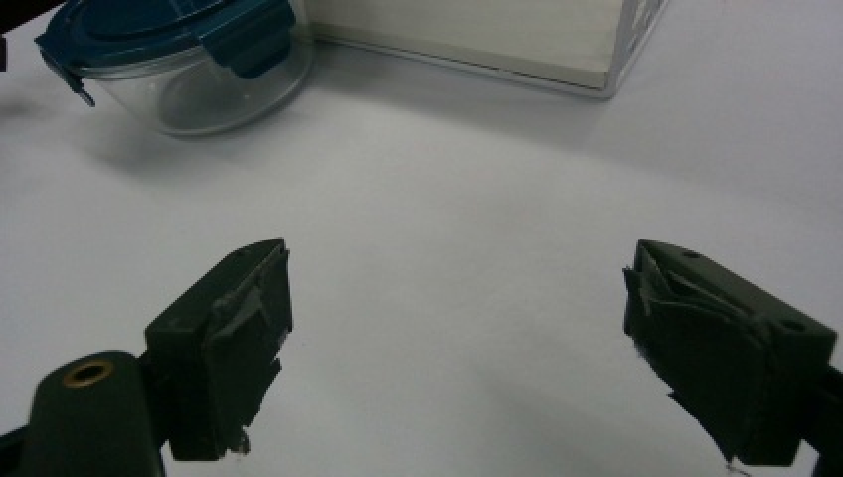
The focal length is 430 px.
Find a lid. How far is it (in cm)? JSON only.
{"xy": [106, 34], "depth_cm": 22.0}
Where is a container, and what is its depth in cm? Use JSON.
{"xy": [183, 40], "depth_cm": 20.5}
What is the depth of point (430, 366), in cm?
16.1
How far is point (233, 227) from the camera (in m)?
0.218
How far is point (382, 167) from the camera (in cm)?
22.6
